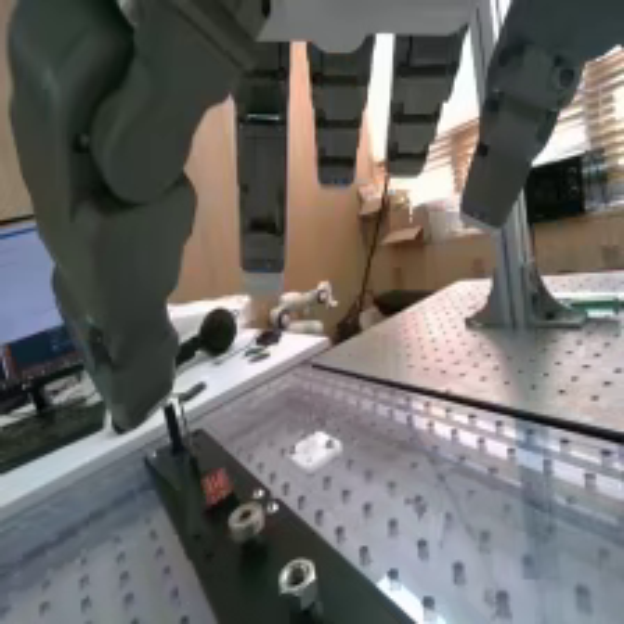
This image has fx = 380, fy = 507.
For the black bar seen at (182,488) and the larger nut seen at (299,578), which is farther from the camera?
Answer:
The black bar.
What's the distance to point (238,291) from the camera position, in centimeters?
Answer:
278 cm.
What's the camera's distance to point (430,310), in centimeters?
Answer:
67 cm.
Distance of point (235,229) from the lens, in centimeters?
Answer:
279 cm.
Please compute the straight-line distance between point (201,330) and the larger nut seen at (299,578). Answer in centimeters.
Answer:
96 cm.
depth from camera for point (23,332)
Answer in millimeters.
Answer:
922 mm.
